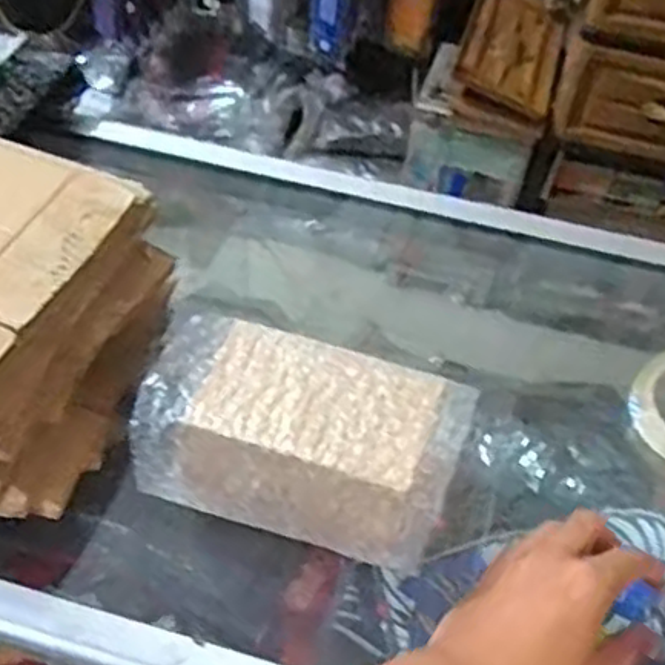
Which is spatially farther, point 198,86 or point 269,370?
point 198,86

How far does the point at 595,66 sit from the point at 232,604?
128.6 centimetres

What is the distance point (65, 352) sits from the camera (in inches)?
19.27

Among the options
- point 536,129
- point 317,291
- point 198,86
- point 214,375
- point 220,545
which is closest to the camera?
point 214,375

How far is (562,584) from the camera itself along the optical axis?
42.6 centimetres

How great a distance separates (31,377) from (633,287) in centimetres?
181.6

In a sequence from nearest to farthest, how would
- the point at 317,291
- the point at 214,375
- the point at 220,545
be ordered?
the point at 214,375 < the point at 220,545 < the point at 317,291

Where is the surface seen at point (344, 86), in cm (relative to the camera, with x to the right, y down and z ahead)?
(2.5, -54.3, 201.1)

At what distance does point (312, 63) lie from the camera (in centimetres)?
203.1

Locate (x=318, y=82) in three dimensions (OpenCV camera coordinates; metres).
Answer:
(-0.034, -0.562, 2.044)

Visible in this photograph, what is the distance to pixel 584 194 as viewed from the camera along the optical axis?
1.84 m

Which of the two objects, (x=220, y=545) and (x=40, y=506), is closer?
(x=40, y=506)

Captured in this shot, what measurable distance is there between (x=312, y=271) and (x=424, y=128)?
34.15 inches

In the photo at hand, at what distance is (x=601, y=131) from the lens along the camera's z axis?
167.4 cm

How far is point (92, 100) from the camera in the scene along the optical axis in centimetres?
214.5

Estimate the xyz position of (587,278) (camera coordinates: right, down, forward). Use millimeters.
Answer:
(604, -120, 2092)

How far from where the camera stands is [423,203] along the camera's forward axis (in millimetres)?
793

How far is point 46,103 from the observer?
73.1cm

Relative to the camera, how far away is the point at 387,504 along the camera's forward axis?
0.44 meters

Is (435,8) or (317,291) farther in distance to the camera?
(317,291)

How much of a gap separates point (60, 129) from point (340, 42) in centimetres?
128.6

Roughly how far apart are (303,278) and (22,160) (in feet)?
6.75

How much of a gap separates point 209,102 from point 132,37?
0.721 feet
